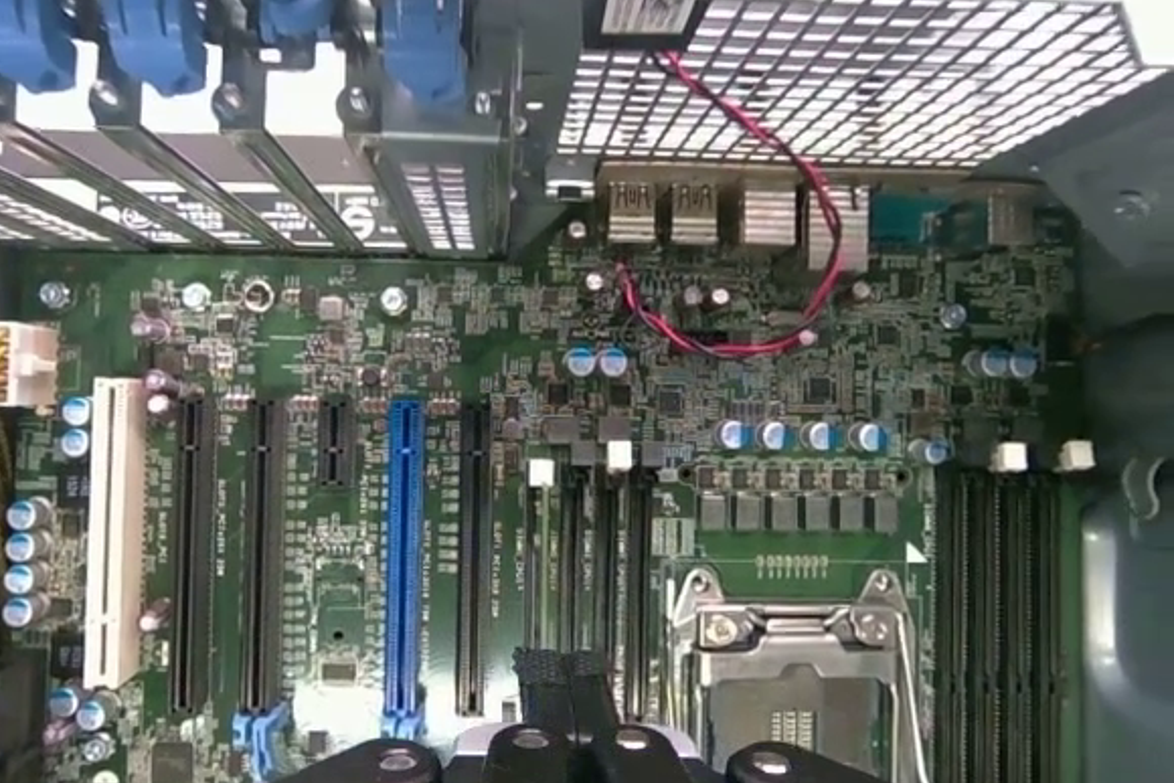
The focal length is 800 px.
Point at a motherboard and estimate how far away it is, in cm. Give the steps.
Pixel: (320, 484)
Opposite edges: (16, 527), (1070, 513)
Span in pixels = sqrt((1070 - 16)^2 + (527 - 513)^2) = 1054 px
Actual span ≈ 31.5 cm
Depth = focal length * actual span / span in pixels = 800 * 31.5 / 1054 = 23.9 cm
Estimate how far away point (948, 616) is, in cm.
23.9
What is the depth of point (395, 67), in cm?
12.3
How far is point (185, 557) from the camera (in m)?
0.23
